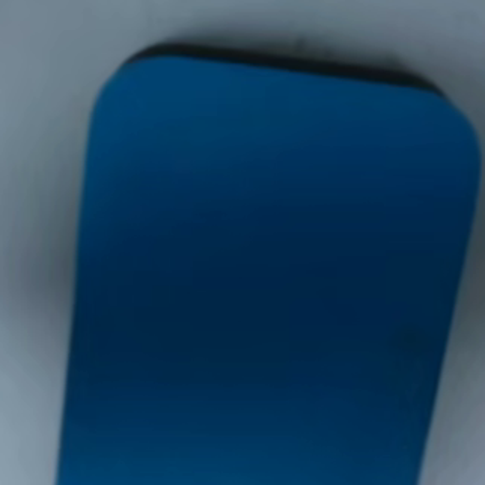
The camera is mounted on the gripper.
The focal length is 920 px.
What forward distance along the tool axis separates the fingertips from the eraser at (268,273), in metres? The eraser at (268,273) is 0.021 m ahead.
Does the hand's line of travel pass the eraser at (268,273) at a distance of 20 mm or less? Yes.
